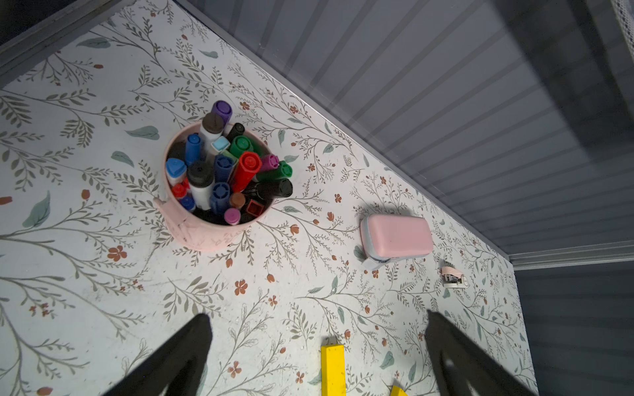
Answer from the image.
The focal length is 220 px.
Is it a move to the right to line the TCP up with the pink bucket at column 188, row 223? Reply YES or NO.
NO
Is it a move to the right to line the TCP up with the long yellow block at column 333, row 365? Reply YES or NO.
YES
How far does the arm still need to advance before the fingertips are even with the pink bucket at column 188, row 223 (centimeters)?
8.4 cm
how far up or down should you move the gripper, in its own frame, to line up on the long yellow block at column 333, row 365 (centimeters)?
21.9 cm down
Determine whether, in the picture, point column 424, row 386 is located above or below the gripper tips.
below
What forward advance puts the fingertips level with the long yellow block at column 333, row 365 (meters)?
0.101 m
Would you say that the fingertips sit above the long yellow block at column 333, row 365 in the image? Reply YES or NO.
YES
